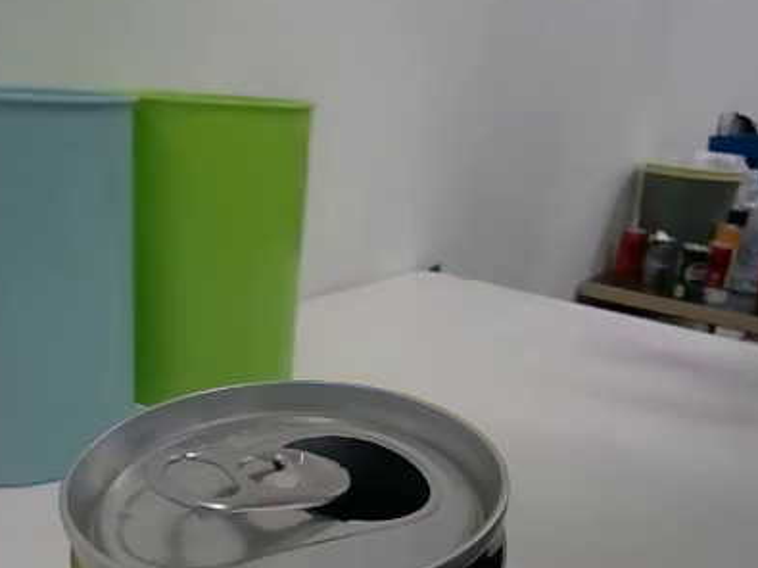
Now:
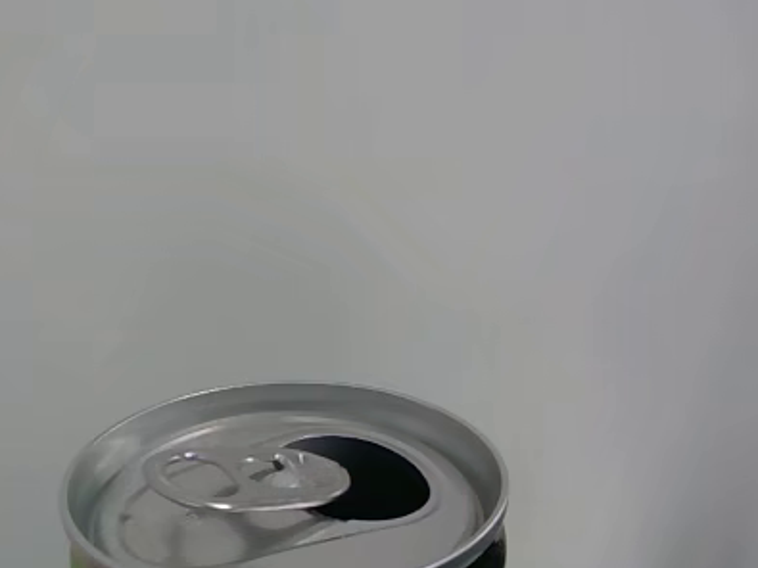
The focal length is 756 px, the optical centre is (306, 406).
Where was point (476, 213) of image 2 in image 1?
out of view
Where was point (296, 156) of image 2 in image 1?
out of view
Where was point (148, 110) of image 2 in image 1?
out of view
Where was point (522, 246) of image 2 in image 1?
out of view
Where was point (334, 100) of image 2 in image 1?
out of view
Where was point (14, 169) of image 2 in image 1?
out of view
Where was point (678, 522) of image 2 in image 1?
[469, 148]
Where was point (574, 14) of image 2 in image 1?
out of view
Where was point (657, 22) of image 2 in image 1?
out of view
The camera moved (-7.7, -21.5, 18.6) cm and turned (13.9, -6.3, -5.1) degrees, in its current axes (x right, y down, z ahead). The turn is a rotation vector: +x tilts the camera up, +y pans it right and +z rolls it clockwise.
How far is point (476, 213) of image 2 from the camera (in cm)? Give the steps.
Same point in image 1: out of view, so can't triangulate
Depth by eye ≈ 49.3 cm
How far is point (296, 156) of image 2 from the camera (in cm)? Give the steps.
Same point in image 1: out of view, so can't triangulate
Depth by eye ≈ 38.2 cm
